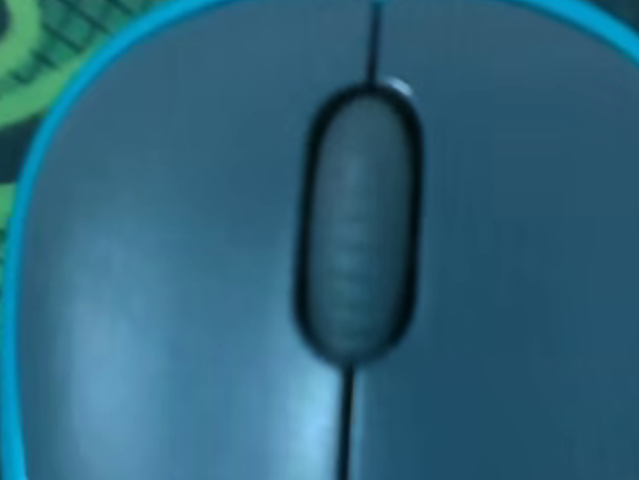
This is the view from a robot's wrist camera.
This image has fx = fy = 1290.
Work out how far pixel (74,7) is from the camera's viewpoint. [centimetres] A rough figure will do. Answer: 16 centimetres
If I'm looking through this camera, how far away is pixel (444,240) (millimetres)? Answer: 117 millimetres
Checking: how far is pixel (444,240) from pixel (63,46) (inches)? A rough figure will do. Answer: 3 inches
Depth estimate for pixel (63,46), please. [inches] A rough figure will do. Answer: 6 inches
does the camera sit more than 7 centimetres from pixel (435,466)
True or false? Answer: True
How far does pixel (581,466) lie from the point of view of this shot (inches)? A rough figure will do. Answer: 4 inches
